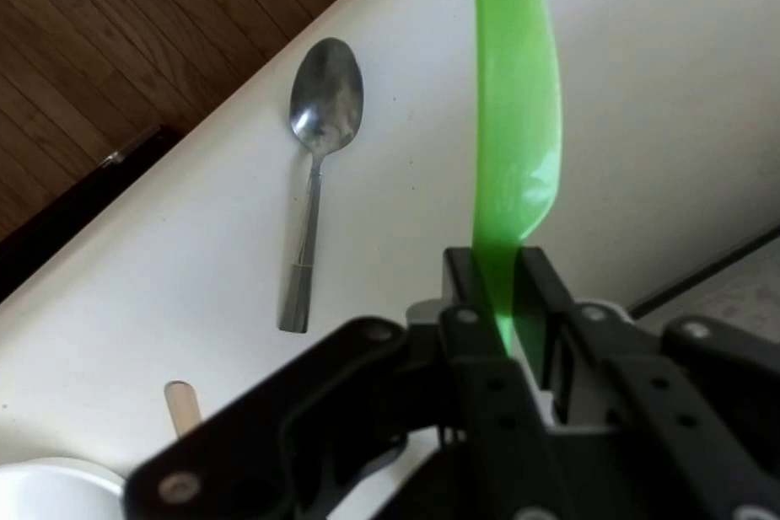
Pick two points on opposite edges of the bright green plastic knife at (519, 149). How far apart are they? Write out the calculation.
Physical size ≈ 2.1 cm
Edges: (477, 149), (562, 150)
Apparent size = √((562 − 477)² + (150 − 149)²) = 85 px
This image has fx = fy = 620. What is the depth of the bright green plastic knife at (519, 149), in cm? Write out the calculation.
Depth = focal length × physical size ÷ apparent size = 620 × 2.1 ÷ 85 = 15.3 cm
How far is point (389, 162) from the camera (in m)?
0.311
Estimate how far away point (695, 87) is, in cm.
30.0
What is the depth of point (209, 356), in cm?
35.4
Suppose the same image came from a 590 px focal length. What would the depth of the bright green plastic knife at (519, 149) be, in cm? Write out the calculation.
Depth = focal length × physical size ÷ apparent size = 590 × 2.1 ÷ 85 = 14.6 cm
